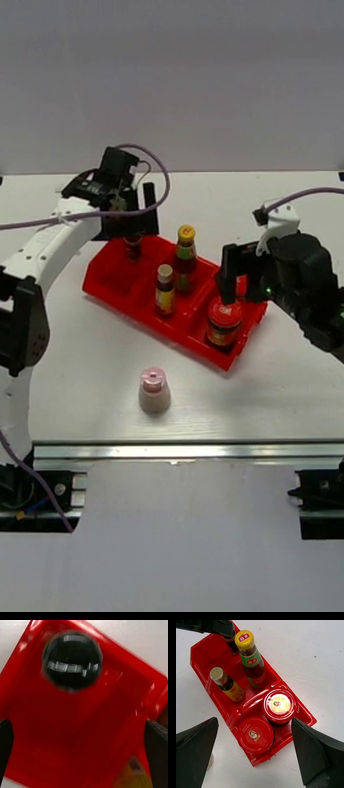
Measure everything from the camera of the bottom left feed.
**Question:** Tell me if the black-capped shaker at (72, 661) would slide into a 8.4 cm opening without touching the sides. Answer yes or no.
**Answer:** Yes.

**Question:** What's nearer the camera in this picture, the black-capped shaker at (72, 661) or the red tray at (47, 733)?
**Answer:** The black-capped shaker.

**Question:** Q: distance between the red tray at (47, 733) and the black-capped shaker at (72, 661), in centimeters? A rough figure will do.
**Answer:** 15 cm.

